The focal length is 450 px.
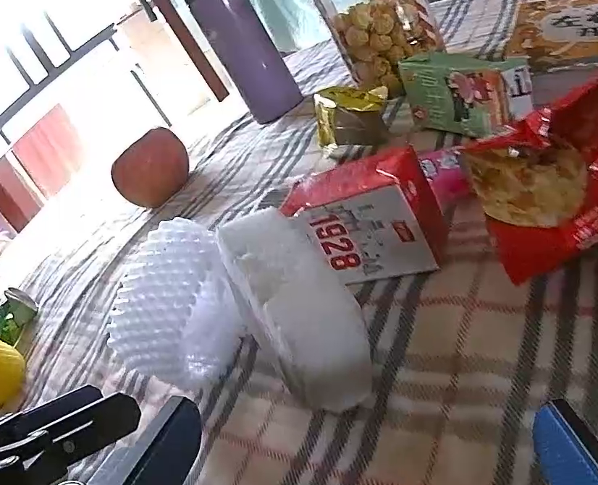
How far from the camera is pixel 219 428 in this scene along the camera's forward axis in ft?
0.640

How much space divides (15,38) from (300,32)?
249.6 cm

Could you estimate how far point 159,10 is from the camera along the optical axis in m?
2.203

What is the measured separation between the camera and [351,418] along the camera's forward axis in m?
0.161

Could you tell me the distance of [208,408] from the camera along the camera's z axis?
20.9 centimetres

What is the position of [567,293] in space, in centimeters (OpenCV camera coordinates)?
(9.9, 1.8, 14.3)

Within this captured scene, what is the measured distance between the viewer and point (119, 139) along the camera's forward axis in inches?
139.38

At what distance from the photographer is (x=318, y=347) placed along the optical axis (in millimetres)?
138

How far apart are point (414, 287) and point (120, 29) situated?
3819 millimetres

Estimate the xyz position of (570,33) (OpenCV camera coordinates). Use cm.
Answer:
(18.8, -15.7, 25.3)

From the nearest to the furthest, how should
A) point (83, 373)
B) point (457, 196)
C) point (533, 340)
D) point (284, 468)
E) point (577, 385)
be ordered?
point (577, 385), point (533, 340), point (284, 468), point (457, 196), point (83, 373)

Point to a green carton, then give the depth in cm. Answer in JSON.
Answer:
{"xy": [460, 89], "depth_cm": 24.4}

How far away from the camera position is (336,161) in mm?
334

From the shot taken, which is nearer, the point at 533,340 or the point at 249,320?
the point at 533,340

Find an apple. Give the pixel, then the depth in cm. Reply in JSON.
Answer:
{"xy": [150, 176], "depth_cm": 47.3}

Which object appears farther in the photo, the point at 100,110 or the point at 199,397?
the point at 100,110

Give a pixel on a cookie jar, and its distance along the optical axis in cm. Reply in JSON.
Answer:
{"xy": [381, 14], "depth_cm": 33.7}

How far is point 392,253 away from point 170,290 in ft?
0.333

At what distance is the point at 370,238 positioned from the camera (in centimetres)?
19.3

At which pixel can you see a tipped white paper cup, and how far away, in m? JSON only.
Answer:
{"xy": [301, 317], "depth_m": 0.141}

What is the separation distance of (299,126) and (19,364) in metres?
0.365

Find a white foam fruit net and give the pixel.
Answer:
(171, 306)

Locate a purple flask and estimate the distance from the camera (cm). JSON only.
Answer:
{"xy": [247, 46], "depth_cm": 44.6}
